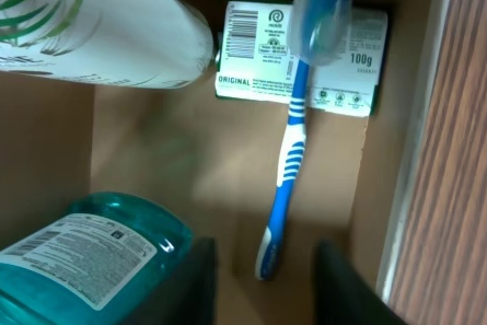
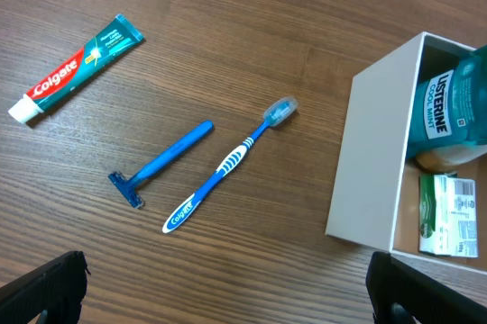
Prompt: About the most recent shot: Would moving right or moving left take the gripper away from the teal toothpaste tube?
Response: right

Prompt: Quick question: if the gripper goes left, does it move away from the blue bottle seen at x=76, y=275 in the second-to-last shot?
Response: No.

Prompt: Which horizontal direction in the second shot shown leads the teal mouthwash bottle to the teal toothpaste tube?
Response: left

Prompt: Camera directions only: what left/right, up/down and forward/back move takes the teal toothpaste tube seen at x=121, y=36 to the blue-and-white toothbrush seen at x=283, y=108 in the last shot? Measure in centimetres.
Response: 16.4 to the right, 7.1 down and 0.9 forward

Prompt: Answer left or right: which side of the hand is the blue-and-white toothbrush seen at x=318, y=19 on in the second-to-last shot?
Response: right

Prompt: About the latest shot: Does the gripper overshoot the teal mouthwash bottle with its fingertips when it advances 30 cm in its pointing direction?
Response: Yes.

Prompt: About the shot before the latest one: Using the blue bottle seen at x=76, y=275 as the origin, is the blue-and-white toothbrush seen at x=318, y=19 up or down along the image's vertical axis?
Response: up

